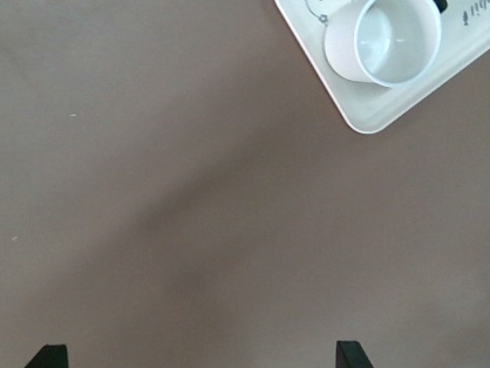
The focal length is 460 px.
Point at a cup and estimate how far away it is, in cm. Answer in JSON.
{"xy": [382, 39], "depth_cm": 52.6}
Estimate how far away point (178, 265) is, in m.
0.531
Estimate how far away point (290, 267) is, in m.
0.565
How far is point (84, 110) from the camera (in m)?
0.471
